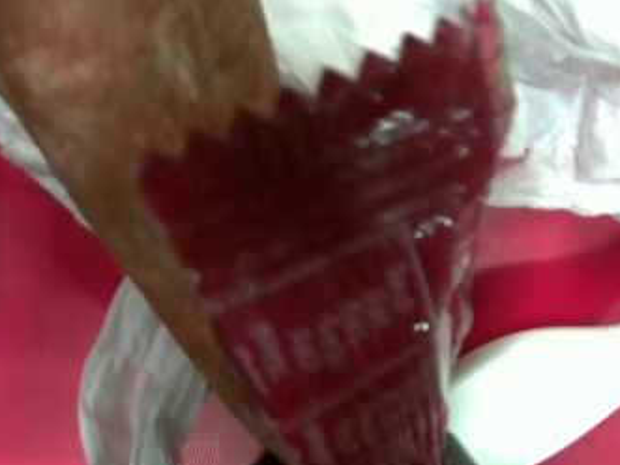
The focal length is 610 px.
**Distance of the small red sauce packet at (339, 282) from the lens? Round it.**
The camera is 7 centimetres from the small red sauce packet at (339, 282).

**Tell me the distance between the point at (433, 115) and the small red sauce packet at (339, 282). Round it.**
Estimated: 2 centimetres.

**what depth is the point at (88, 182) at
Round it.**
6 centimetres or so.

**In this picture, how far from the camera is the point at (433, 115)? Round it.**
The camera is 6 centimetres from the point at (433, 115).

